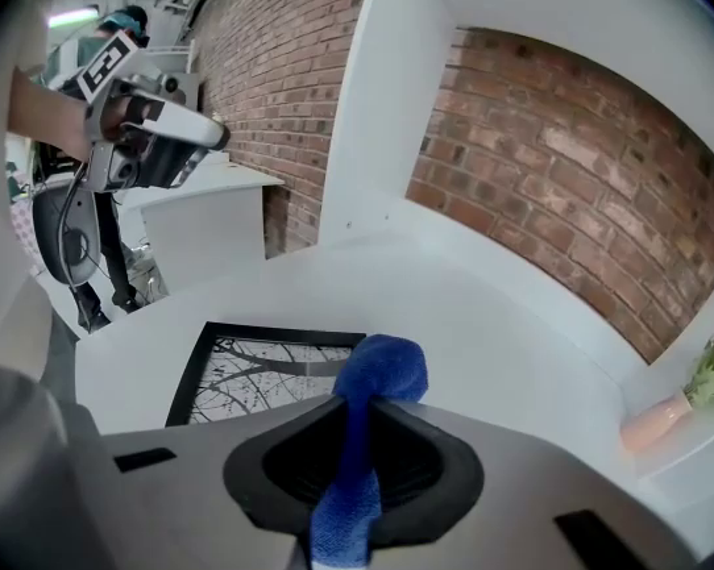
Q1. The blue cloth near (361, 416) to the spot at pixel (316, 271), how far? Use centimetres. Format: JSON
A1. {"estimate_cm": 21.2}

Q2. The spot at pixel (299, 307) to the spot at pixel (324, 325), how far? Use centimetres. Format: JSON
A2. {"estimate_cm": 3.7}

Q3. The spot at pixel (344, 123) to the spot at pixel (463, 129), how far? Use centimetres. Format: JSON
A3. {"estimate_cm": 32.3}

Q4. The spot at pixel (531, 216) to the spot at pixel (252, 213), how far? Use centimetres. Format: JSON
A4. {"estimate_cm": 92.7}

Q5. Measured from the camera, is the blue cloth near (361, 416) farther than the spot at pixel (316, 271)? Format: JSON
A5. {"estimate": false}

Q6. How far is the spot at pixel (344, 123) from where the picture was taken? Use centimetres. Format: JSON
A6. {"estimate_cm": 23.0}

